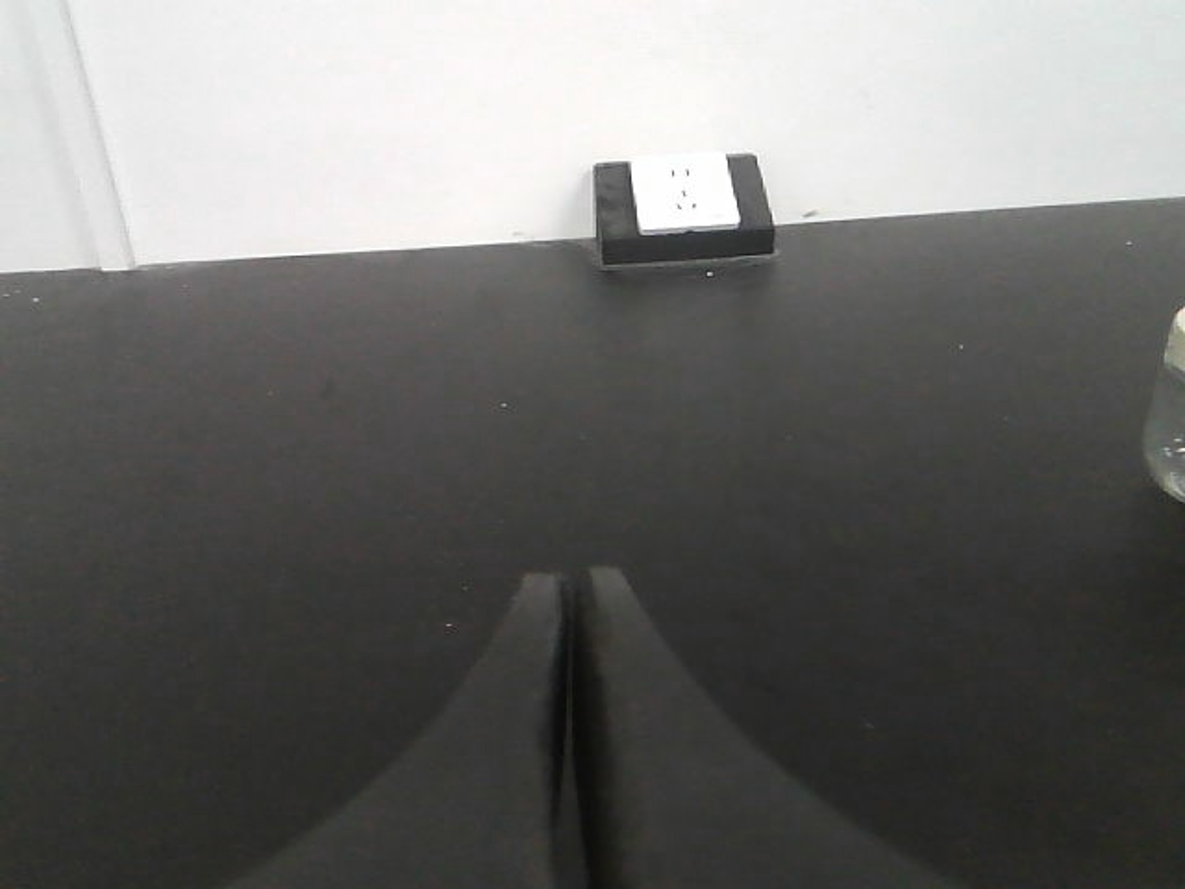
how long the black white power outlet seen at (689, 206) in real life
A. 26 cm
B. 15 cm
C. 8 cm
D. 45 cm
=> B.
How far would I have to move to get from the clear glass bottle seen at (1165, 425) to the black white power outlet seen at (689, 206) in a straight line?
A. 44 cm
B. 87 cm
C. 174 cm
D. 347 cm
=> A.
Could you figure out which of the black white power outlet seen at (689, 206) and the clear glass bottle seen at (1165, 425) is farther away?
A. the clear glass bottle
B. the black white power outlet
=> B.
